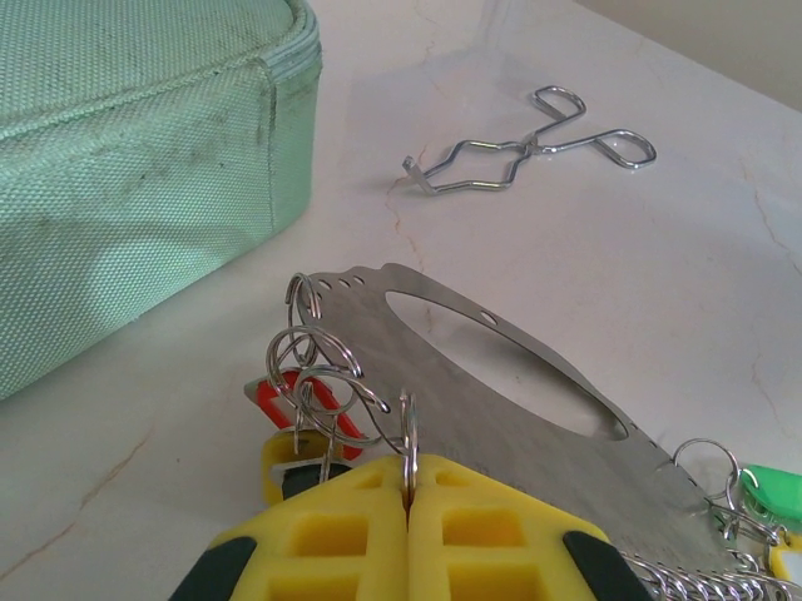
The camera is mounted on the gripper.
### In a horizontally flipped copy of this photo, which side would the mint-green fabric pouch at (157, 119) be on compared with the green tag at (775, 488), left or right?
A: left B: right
B

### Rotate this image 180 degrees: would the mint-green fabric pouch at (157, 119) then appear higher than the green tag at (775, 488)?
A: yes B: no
B

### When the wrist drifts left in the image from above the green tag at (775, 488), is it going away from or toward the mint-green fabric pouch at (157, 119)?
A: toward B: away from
A

